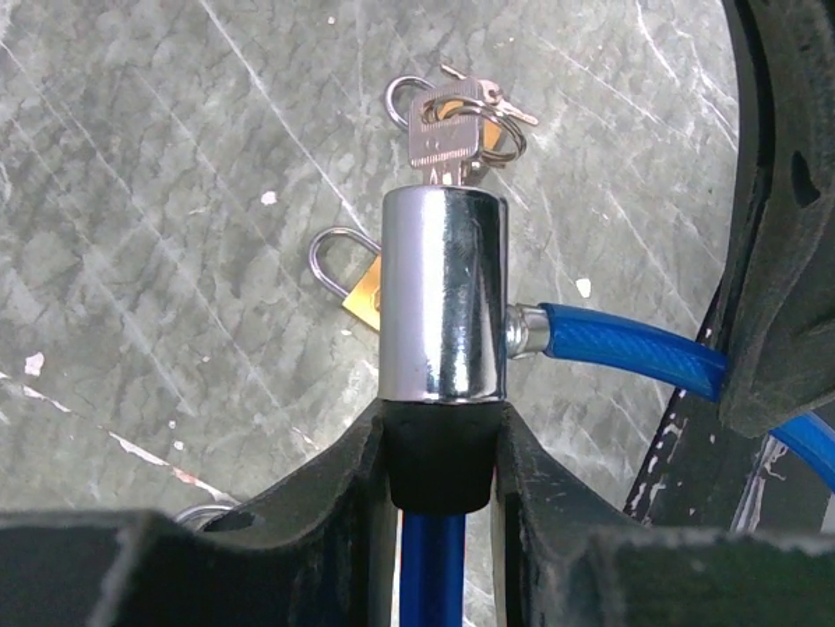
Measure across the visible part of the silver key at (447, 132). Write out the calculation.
Actual size: about 1.4 cm
Edges: (409, 132), (481, 132)
Apparent size = 481 - 409 = 72 px
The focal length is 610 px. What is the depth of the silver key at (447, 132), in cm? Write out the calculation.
Depth = focal length * actual size / apparent size = 610 * 1.4 / 72 = 11.9 cm
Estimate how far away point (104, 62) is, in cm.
25.3
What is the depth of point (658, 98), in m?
0.35
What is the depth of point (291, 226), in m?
0.27
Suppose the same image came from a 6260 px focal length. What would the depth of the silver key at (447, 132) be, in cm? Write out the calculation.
Depth = focal length * actual size / apparent size = 6260 * 1.4 / 72 = 121.7 cm
